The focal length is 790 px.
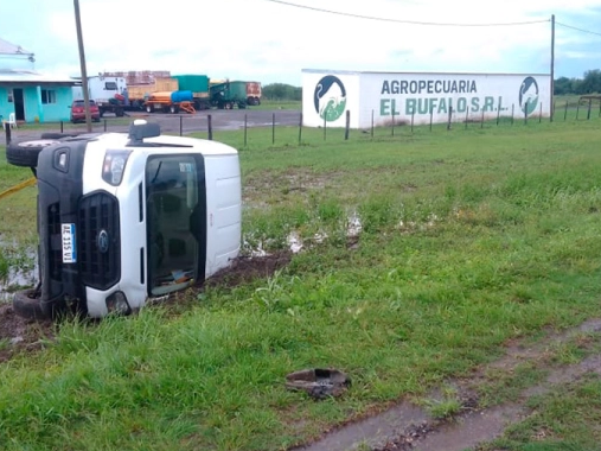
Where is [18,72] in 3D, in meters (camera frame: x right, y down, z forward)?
(-19.09, -10.28, 54.25)

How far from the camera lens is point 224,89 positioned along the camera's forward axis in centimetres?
6882

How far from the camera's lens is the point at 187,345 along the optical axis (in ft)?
19.6

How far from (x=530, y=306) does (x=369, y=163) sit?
51.7ft

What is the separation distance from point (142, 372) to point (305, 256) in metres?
4.85

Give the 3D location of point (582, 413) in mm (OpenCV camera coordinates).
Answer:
(1830, 1219, 5066)

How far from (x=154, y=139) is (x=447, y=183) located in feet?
35.0

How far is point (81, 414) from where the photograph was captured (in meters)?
4.98

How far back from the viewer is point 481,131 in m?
38.3

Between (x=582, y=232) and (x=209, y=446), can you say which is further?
(x=582, y=232)

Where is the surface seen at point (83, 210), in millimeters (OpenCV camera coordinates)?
(-1946, -131, 7140)

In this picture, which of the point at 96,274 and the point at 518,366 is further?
the point at 96,274

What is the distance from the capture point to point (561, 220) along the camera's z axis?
38.8 ft

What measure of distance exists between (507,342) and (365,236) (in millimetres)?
5249

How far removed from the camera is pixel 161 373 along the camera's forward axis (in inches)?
215

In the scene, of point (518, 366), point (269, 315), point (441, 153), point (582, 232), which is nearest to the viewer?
point (518, 366)

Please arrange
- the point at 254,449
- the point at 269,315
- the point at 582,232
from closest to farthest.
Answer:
the point at 254,449 → the point at 269,315 → the point at 582,232

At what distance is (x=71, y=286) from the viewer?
24.1ft

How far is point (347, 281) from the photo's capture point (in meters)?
8.54

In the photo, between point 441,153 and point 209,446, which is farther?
point 441,153

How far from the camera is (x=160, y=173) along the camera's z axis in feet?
24.6

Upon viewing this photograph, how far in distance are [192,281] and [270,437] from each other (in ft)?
12.2

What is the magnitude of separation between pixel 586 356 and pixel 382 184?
11959 millimetres
